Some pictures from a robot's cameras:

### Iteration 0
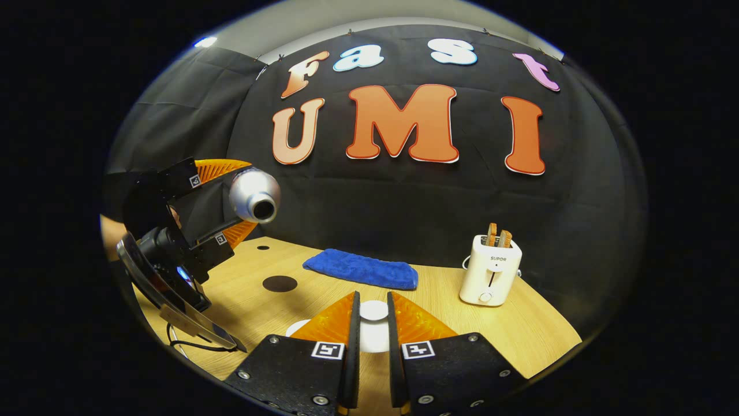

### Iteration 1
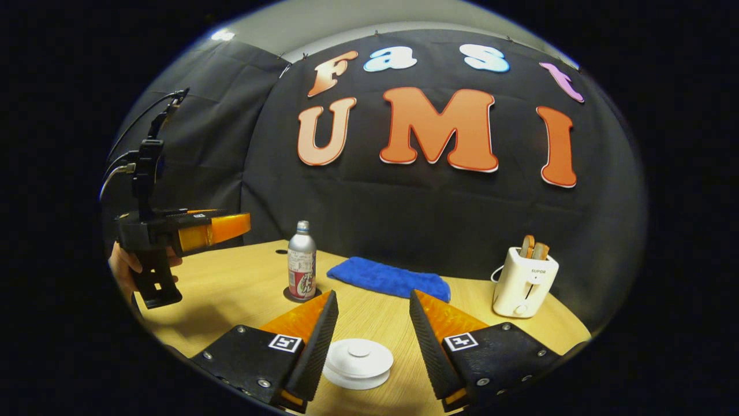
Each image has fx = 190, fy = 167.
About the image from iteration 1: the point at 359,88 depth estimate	61 centimeters
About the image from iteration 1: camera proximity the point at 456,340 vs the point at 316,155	the point at 456,340
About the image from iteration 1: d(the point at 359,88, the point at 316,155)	38 centimeters
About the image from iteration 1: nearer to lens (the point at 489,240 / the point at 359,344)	the point at 359,344
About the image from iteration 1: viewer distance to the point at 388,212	60 centimeters
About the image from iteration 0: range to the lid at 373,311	12 centimeters
